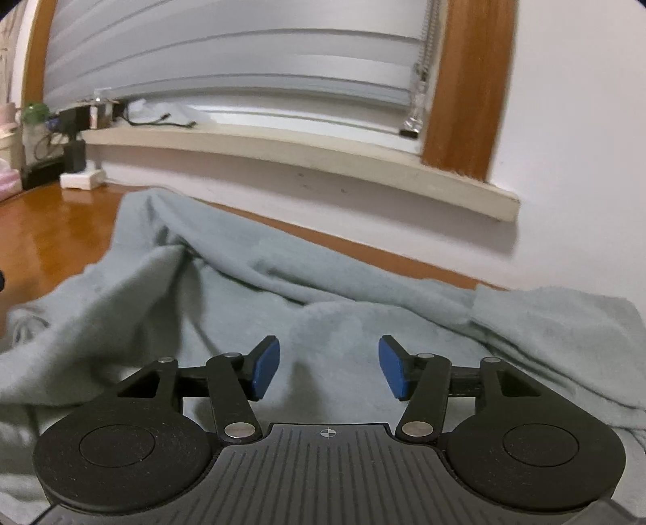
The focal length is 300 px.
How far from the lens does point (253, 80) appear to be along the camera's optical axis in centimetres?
40.2

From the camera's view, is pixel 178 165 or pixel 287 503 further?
pixel 178 165

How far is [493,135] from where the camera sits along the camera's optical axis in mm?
255

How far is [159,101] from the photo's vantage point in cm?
47.0

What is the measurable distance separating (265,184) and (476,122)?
0.894ft

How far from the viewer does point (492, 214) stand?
0.884 feet

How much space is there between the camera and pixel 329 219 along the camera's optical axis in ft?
1.214

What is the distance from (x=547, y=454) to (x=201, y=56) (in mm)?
642

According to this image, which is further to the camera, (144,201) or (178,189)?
(178,189)

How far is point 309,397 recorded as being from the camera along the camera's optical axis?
0.164m

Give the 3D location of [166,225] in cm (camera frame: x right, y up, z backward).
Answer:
(-16.2, 5.0, -26.6)

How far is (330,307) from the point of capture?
216 millimetres

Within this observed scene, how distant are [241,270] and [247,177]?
19.6 centimetres

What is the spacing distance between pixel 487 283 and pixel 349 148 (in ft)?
0.741

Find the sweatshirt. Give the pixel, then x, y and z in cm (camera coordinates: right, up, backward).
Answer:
[323, 307], at (-0.5, -2.4, -21.6)

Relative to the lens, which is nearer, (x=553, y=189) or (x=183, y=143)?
(x=553, y=189)

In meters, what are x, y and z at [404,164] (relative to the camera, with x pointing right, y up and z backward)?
(0.077, 0.113, -0.286)

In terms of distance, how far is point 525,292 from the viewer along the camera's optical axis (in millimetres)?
241
